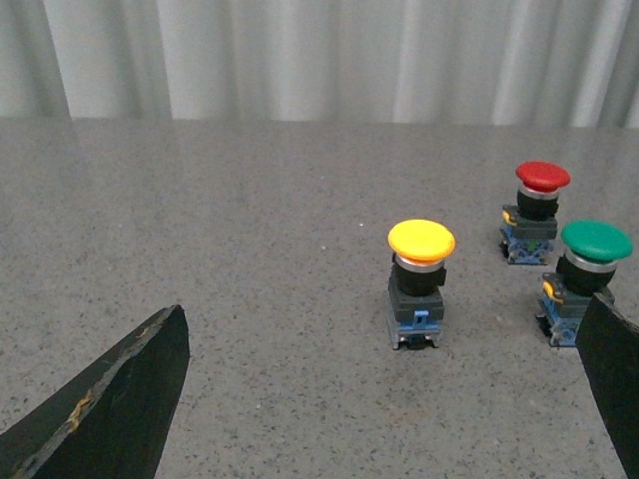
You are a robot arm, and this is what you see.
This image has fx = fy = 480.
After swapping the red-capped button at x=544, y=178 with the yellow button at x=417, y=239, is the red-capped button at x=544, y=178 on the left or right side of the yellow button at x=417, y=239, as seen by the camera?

left

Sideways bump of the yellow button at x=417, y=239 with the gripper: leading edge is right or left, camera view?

right

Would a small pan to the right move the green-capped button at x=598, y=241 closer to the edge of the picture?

no

